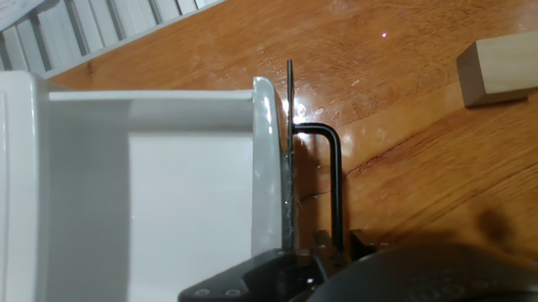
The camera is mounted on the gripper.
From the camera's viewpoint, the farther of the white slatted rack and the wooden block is the white slatted rack.
